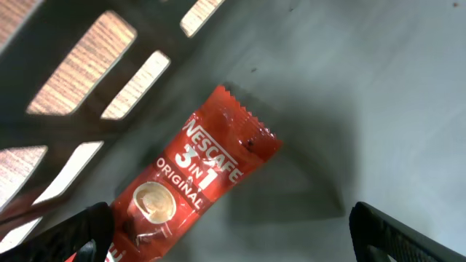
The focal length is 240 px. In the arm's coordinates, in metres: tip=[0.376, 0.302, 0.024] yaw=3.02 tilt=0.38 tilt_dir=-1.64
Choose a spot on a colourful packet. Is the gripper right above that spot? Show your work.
Colourful packet: pixel (223, 144)
Going straight down, the gripper lands at: (231, 207)
Error right in the image: about -0.004 m
Error up in the image: about 0.029 m
Image right, in the arm's axes = (cos(yaw), sin(yaw)) = (cos(3.02), sin(3.02)) = (-0.993, 0.121)
Image up, in the arm's axes = (-sin(yaw), cos(yaw)) = (-0.121, -0.993)
Move = error right * image right + error up * image up = -0.004 * (-0.993, 0.121) + 0.029 * (-0.121, -0.993) = (0.000, -0.029) m
Target = tip + move = (0.376, 0.302) + (0.000, -0.029) = (0.376, 0.273) m
Distance to move = sqrt(0.000^2 + (-0.029)^2) = 0.029 m
Lined up (within 0.02 m)? 0.029 >= 0.02, so no
